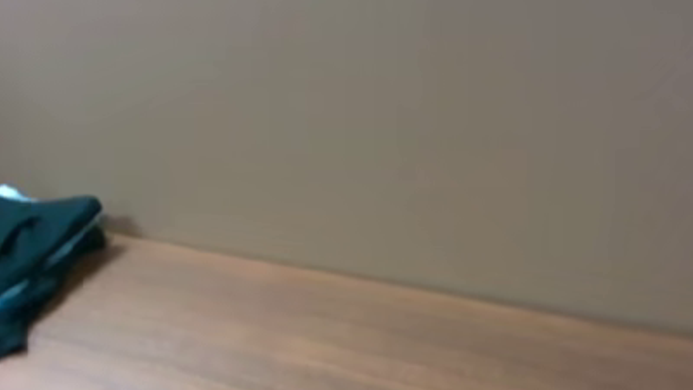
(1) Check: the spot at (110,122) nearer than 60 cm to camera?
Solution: No
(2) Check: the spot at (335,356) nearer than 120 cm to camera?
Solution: Yes
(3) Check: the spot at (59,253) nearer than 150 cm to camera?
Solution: Yes
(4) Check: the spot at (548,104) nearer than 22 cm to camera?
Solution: No
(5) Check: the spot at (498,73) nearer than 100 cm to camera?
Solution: Yes
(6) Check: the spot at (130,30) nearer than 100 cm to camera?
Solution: Yes
